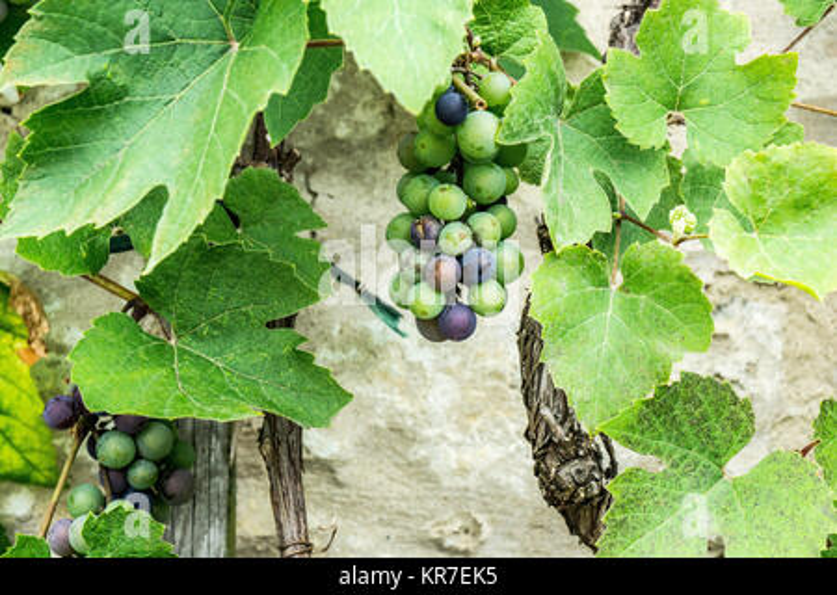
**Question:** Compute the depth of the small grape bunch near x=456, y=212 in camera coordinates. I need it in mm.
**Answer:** 519 mm

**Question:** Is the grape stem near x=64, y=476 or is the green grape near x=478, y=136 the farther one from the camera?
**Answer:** the grape stem

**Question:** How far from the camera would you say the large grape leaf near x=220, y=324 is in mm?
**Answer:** 551 mm

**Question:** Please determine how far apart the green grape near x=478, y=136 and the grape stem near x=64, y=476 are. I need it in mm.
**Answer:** 246 mm

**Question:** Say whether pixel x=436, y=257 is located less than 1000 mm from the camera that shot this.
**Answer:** yep

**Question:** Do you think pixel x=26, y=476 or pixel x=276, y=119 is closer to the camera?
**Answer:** pixel x=276, y=119

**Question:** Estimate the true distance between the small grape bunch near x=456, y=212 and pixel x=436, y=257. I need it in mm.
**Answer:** 20 mm

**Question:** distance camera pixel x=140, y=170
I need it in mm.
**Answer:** 482 mm

